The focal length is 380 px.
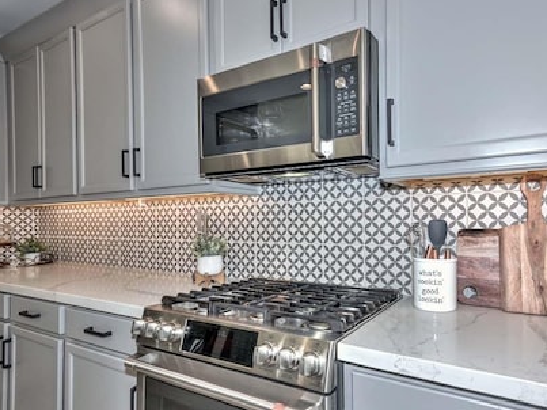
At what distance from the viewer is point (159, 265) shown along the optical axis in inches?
92.3

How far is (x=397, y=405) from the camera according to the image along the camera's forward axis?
831mm

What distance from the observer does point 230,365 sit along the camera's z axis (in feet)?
3.63

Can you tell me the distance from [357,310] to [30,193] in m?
2.41

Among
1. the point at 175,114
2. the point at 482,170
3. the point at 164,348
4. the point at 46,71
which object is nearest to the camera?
the point at 482,170

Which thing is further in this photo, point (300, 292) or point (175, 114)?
point (175, 114)

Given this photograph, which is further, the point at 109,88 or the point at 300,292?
the point at 109,88

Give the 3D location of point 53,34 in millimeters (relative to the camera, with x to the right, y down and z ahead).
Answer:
(-1295, -1012, 2503)

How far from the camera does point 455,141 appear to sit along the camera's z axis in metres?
1.07

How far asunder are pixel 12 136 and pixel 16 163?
197 millimetres

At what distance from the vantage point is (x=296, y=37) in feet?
4.58

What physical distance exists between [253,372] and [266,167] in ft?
2.29

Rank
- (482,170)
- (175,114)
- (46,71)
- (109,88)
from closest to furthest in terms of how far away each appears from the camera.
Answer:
(482,170), (175,114), (109,88), (46,71)

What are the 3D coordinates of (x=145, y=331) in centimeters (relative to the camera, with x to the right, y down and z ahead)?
(-43, 44, 135)

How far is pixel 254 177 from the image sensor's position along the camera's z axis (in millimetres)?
1642

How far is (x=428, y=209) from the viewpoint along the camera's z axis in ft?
4.55

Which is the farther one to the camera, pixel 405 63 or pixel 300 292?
pixel 300 292

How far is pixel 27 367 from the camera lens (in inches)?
78.6

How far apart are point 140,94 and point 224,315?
1.26 metres

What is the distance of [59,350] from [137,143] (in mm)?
1016

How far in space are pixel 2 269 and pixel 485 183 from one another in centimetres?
294

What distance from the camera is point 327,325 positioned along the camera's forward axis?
102 centimetres

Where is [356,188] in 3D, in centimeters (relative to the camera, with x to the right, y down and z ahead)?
(35, -7, 156)
